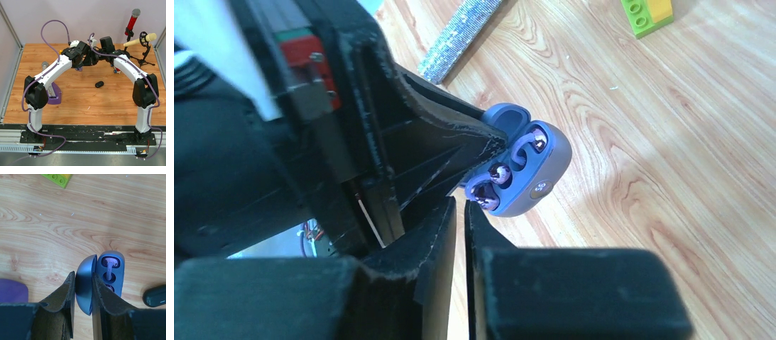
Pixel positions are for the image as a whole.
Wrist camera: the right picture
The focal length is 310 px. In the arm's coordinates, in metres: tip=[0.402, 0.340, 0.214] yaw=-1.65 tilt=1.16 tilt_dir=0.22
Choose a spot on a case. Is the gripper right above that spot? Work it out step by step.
Case: pixel (543, 174)
Where the gripper would land: (459, 205)
Error right in the picture ≈ 0.030 m
Error up in the picture ≈ 0.017 m
Picture right, in the arm's axes = (cos(yaw), sin(yaw)) = (cos(-1.65), sin(-1.65)) = (-0.079, -0.997)
Picture up, in the arm's axes = (-sin(yaw), cos(yaw)) = (0.997, -0.079)
Move = error right × picture right + error up × picture up = 0.030 × (-0.079, -0.997) + 0.017 × (0.997, -0.079) = (0.015, -0.031) m
Goal = tip + move = (0.402, 0.340) + (0.015, -0.031) = (0.417, 0.309) m
Distance to move = √(0.015² + (-0.031)²) = 0.034 m
Lined up (within 0.02 m)? 0.034 ≥ 0.02, so no
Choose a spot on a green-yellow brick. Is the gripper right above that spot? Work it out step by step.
Green-yellow brick: pixel (646, 14)
Where the gripper would land: (459, 205)
Error right in the picture ≈ 0.084 m
Error up in the picture ≈ 0.182 m
Picture right, in the arm's axes = (cos(yaw), sin(yaw)) = (cos(-1.65), sin(-1.65)) = (-0.079, -0.997)
Picture up, in the arm's axes = (-sin(yaw), cos(yaw)) = (0.997, -0.079)
Move = error right × picture right + error up × picture up = 0.084 × (-0.079, -0.997) + 0.182 × (0.997, -0.079) = (0.175, -0.098) m
Goal = tip + move = (0.402, 0.340) + (0.175, -0.098) = (0.577, 0.242) m
Distance to move = √(0.175² + (-0.098)²) = 0.201 m
Lined up (within 0.02 m)? 0.201 ≥ 0.02, so no
